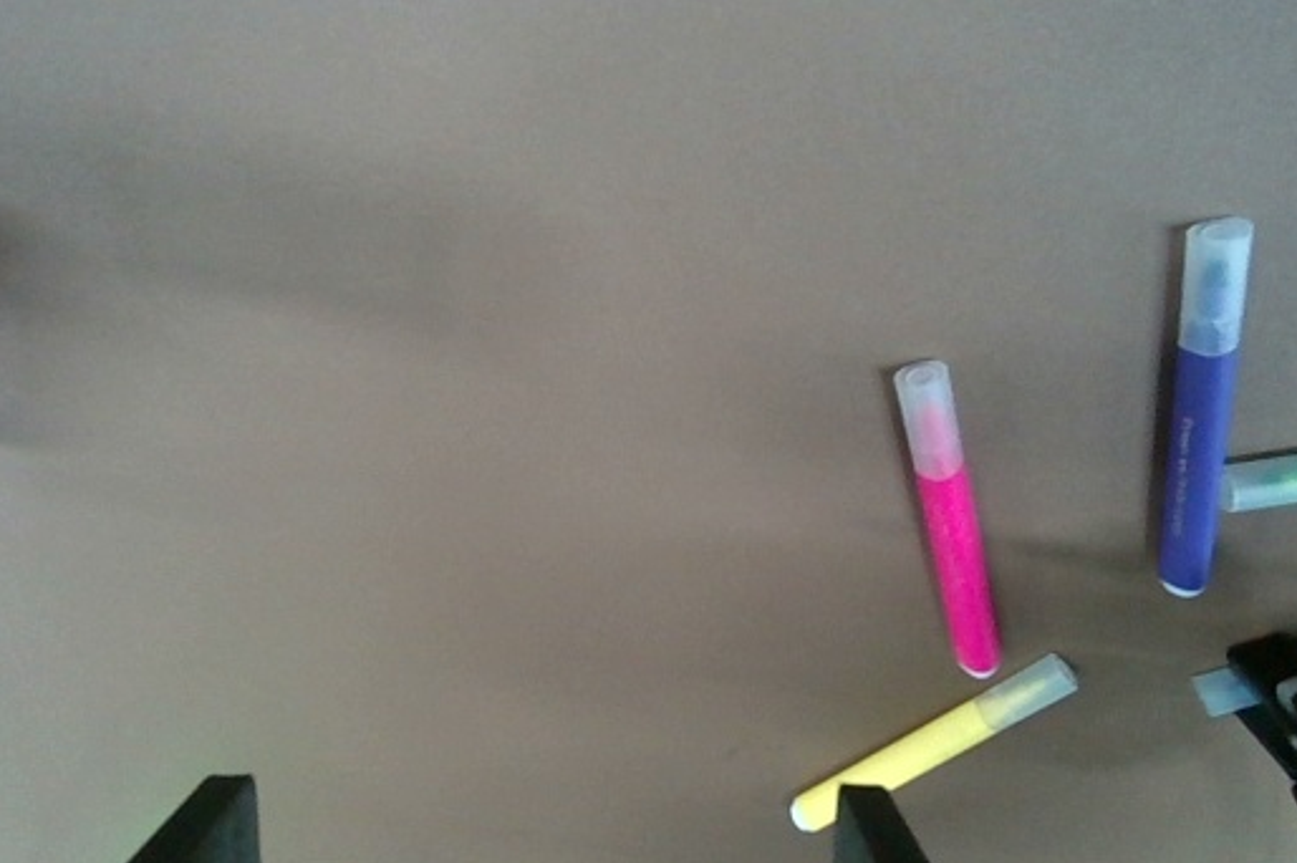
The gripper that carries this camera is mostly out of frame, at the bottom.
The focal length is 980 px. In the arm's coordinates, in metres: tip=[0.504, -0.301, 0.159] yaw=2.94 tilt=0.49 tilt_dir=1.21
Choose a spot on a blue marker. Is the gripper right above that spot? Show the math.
Blue marker: at (1214, 246)
Where the gripper would land: (617, 382)
Error right in the picture ≈ 0.160 m
Error up in the picture ≈ 0.050 m
Picture right, in the arm's axes = (cos(yaw), sin(yaw)) = (cos(2.94), sin(2.94)) = (-0.980, 0.200)
Picture up, in the arm's axes = (-sin(yaw), cos(yaw)) = (-0.200, -0.980)
Move = error right * picture right + error up * picture up = 0.160 * (-0.980, 0.200) + 0.050 * (-0.200, -0.980) = (-0.167, -0.017) m
Target = tip + move = (0.504, -0.301) + (-0.167, -0.017) = (0.337, -0.318) m
Length of the move = sqrt((-0.167)^2 + (-0.017)^2) = 0.168 m
Lined up (within 0.02 m)? 0.168 >= 0.02, so no
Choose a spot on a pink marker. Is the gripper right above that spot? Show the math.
Pink marker: at (922, 384)
Where the gripper would land: (617, 382)
Error right in the picture ≈ 0.091 m
Error up in the picture ≈ 0.004 m
Picture right, in the arm's axes = (cos(yaw), sin(yaw)) = (cos(2.94), sin(2.94)) = (-0.980, 0.200)
Picture up, in the arm's axes = (-sin(yaw), cos(yaw)) = (-0.200, -0.980)
Move = error right * picture right + error up * picture up = 0.091 * (-0.980, 0.200) + 0.004 * (-0.200, -0.980) = (-0.090, 0.014) m
Target = tip + move = (0.504, -0.301) + (-0.090, 0.014) = (0.414, -0.287) m
Length of the move = sqrt((-0.090)^2 + 0.014^2) = 0.091 m
Lined up (within 0.02 m)? 0.091 >= 0.02, so no
